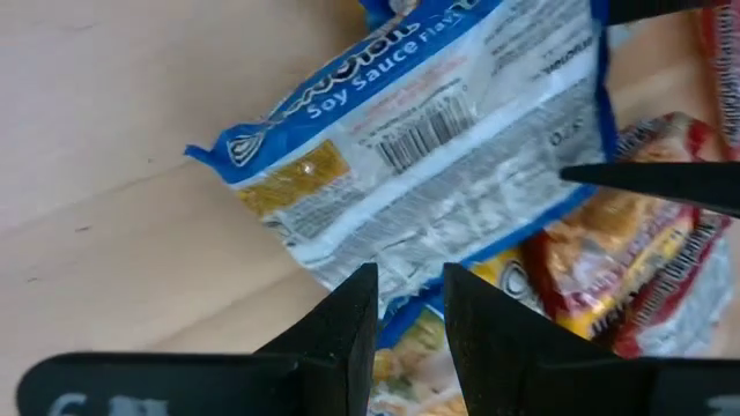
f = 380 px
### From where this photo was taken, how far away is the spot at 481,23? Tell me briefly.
10.5 cm.

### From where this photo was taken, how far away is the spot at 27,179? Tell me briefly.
11.8 cm.

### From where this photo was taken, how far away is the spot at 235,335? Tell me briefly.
16.3 cm.

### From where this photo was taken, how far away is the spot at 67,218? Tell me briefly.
12.5 cm.

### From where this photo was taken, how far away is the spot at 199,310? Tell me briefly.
15.3 cm.

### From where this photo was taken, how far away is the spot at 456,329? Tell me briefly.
9.0 cm.

